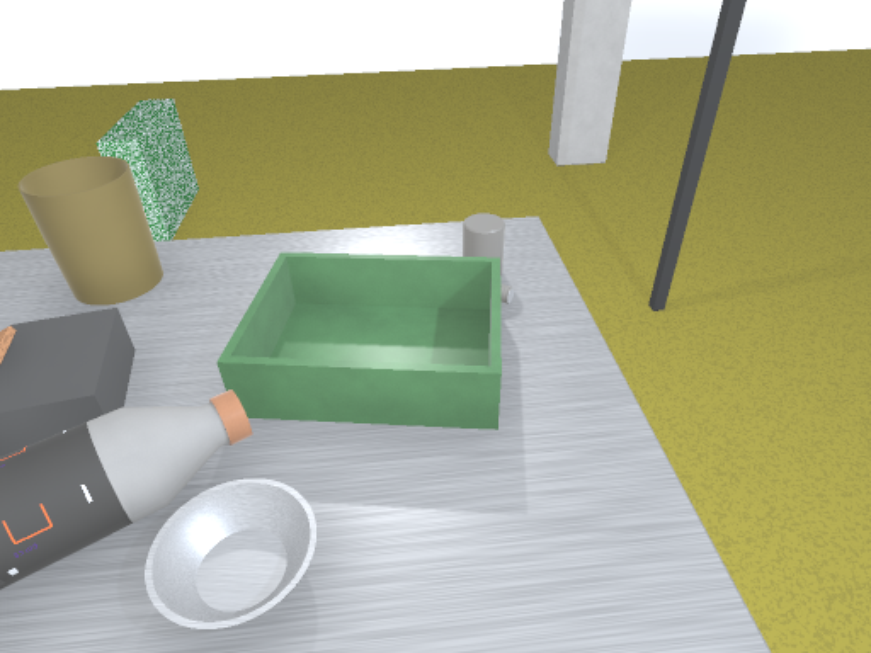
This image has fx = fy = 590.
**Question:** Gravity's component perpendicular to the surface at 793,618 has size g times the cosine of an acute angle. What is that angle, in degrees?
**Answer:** 0

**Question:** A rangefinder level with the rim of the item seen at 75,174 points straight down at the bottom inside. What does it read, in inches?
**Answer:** 3.8

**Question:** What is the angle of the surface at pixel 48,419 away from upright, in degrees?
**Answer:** 0

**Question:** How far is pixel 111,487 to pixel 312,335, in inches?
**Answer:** 7.4

